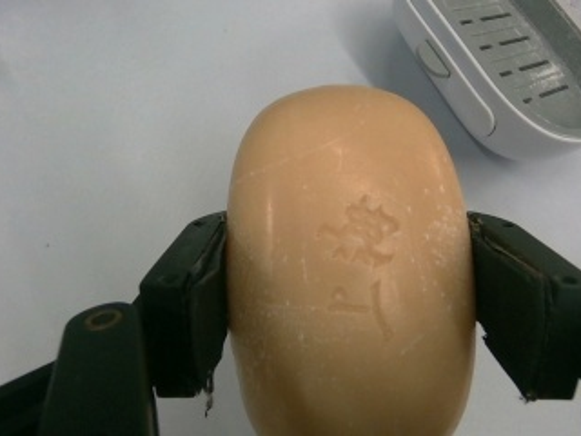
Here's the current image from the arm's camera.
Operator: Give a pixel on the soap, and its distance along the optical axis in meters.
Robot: (353, 264), 0.074 meters
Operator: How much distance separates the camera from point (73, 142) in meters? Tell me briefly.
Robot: From the lens, point (73, 142) is about 0.200 meters away.
